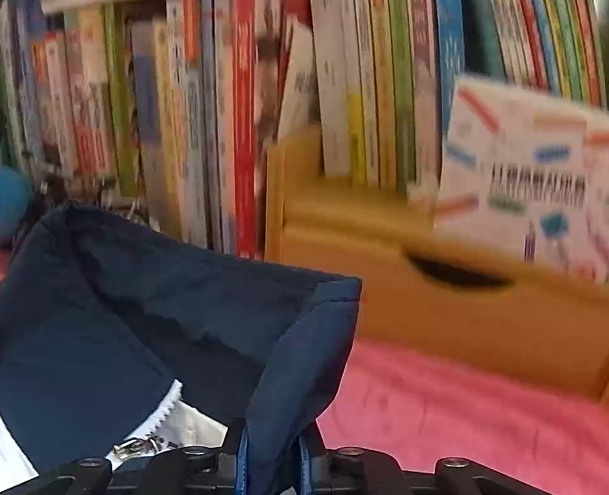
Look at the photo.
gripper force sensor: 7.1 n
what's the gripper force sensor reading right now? it's reading 7.1 n.
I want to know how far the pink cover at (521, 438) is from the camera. Depth: 24.0 centimeters.
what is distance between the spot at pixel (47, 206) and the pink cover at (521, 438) approx 39.2 centimeters
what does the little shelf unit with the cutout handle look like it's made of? it looks like it's made of wood.
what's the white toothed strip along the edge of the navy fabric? it's a zipper.
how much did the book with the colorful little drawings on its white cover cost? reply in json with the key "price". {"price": "can't tell from the photo"}
